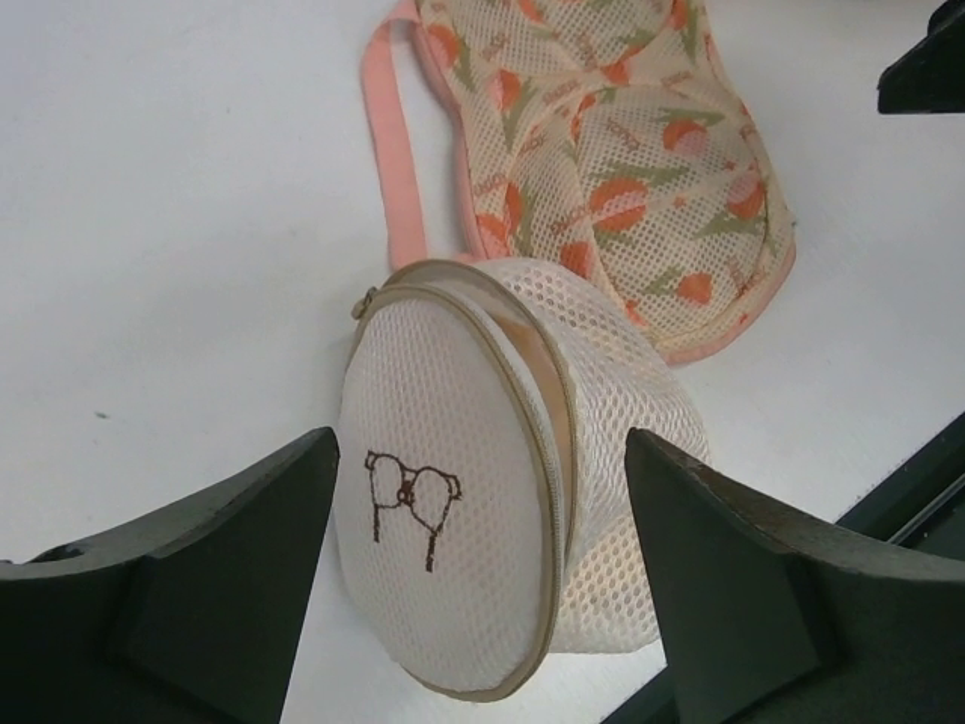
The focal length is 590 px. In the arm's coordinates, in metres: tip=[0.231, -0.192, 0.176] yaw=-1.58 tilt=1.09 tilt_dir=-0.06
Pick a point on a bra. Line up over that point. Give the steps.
Bra: at (611, 157)
Going straight down, the gripper lands at: (466, 452)
Gap right in the image: about 0.078 m
Gap up in the image: about 0.156 m
Image right, in the arm's axes = (cos(yaw), sin(yaw)) = (cos(-1.58), sin(-1.58)) = (-0.009, -1.000)
Image up, in the arm's axes = (-sin(yaw), cos(yaw)) = (1.000, -0.009)
Move = gap right * image right + gap up * image up = 0.078 * (-0.009, -1.000) + 0.156 * (1.000, -0.009) = (0.155, -0.079) m
New position = tip + move = (0.231, -0.192) + (0.155, -0.079) = (0.386, -0.271) m
Distance to move = sqrt(0.155^2 + (-0.079)^2) = 0.174 m
Lined up already (within 0.02 m)? 0.174 >= 0.02, so no
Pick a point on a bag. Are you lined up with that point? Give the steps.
Bag: at (501, 383)
Going straight down, the gripper lands at: (466, 452)
Gap right in the image: about 0.010 m
Gap up in the image: about 0.021 m
Image right, in the arm's axes = (cos(yaw), sin(yaw)) = (cos(-1.58), sin(-1.58)) = (-0.009, -1.000)
Image up, in the arm's axes = (-sin(yaw), cos(yaw)) = (1.000, -0.009)
Move = gap right * image right + gap up * image up = 0.010 * (-0.009, -1.000) + 0.021 * (1.000, -0.009) = (0.021, -0.010) m
New position = tip + move = (0.231, -0.192) + (0.021, -0.010) = (0.252, -0.202) m
Distance to move = sqrt(0.021^2 + (-0.010)^2) = 0.023 m
Lined up (within 0.02 m)? 0.023 >= 0.02, so no
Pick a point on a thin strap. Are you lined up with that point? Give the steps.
Thin strap: at (383, 104)
Going straight down, the gripper lands at: (466, 452)
Gap right in the image: about -0.042 m
Gap up in the image: about 0.210 m
Image right, in the arm's axes = (cos(yaw), sin(yaw)) = (cos(-1.58), sin(-1.58)) = (-0.009, -1.000)
Image up, in the arm's axes = (-sin(yaw), cos(yaw)) = (1.000, -0.009)
Move = gap right * image right + gap up * image up = -0.042 * (-0.009, -1.000) + 0.210 * (1.000, -0.009) = (0.210, 0.040) m
New position = tip + move = (0.231, -0.192) + (0.210, 0.040) = (0.441, -0.152) m
Distance to move = sqrt(0.210^2 + 0.040^2) = 0.214 m
Lined up (within 0.02 m)? 0.214 >= 0.02, so no
